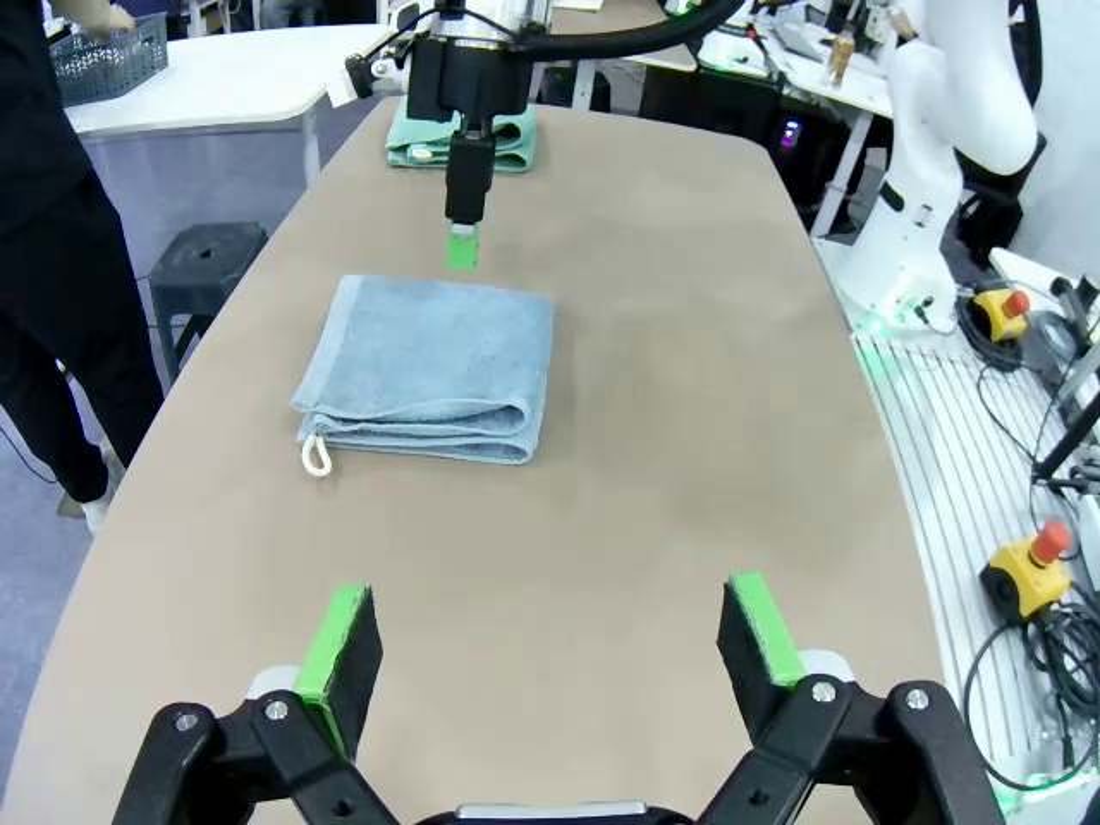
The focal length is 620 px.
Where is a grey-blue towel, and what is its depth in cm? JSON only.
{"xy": [432, 366], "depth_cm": 48.0}
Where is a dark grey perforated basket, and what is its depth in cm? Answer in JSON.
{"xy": [105, 61], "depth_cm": 85.3}
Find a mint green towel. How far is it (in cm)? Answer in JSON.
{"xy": [432, 145], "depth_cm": 70.1}
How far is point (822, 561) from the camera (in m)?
0.403
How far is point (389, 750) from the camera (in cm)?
30.0
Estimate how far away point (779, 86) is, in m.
1.606
